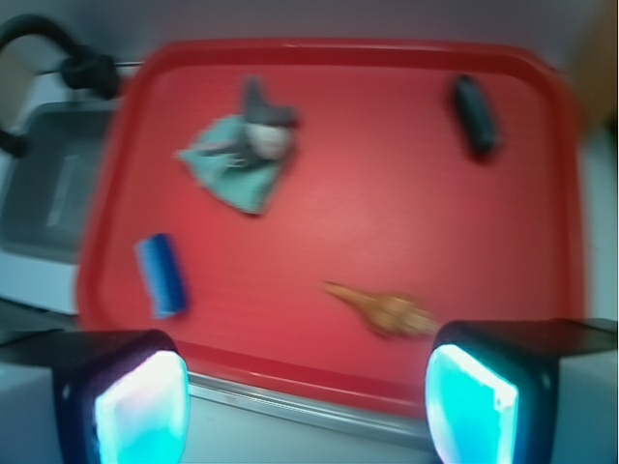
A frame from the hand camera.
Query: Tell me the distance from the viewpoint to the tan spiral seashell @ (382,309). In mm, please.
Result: It's 281 mm away.
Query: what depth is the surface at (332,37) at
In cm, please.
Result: Maybe 34.4 cm.
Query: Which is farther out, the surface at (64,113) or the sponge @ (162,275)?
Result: It's the surface at (64,113).
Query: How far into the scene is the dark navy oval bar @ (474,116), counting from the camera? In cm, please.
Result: It's 28.8 cm away.
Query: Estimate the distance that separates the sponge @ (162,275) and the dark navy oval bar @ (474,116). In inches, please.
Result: Roughly 13.0 in in a straight line.
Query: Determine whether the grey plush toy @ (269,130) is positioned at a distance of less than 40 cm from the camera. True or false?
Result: True
